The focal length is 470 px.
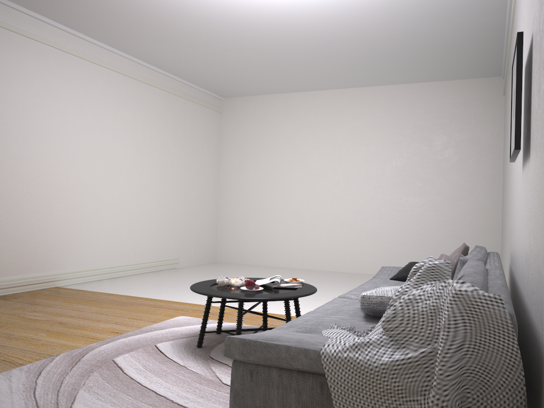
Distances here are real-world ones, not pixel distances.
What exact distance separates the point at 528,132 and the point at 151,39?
16.9ft

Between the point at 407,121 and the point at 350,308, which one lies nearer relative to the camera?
the point at 350,308

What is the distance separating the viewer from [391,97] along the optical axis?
7951 millimetres

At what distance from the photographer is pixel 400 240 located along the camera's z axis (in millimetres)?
7821

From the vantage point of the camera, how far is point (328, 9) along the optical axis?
200 inches

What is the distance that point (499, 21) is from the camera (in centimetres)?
525

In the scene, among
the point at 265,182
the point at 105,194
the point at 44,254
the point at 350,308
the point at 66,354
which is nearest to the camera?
the point at 350,308

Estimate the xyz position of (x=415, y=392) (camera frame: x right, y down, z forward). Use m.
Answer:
(0.42, 0.64, 1.60)

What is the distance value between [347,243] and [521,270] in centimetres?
554

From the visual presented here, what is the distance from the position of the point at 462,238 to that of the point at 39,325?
5992 mm

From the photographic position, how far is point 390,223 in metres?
7.90

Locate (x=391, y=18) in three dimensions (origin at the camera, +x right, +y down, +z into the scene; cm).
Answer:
(112, -208, 525)

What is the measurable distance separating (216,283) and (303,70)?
4605 mm

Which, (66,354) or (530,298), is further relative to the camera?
(66,354)

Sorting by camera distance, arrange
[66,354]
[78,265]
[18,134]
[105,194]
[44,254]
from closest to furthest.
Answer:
[66,354], [18,134], [44,254], [78,265], [105,194]

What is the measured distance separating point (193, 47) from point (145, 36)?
638 millimetres

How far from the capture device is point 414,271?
1940 millimetres

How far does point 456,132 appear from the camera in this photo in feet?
24.7

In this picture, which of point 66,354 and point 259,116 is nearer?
point 66,354

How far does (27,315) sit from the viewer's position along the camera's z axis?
425 cm

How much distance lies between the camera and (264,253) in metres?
8.80

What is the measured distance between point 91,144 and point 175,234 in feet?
7.42

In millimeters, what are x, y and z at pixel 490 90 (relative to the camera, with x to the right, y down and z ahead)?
(3109, -1778, 7345)
